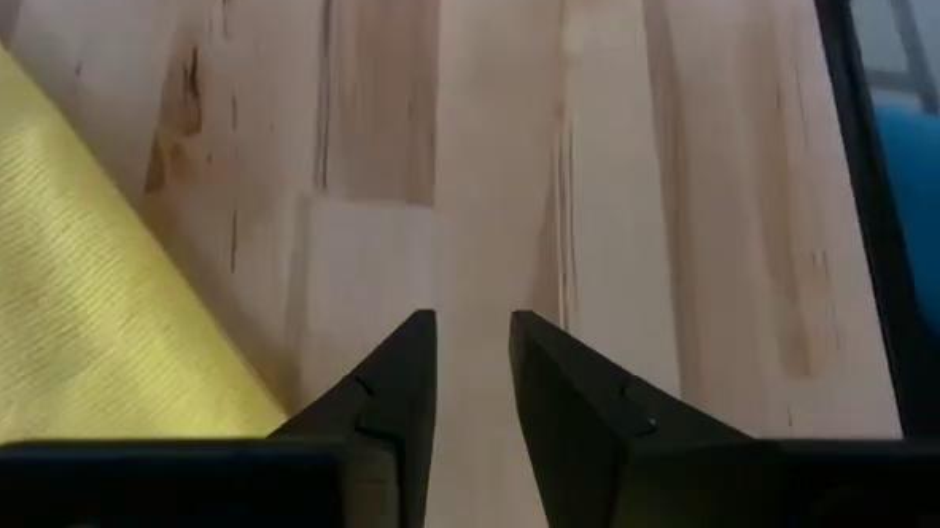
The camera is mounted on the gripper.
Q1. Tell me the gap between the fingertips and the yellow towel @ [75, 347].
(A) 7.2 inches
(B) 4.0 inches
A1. B

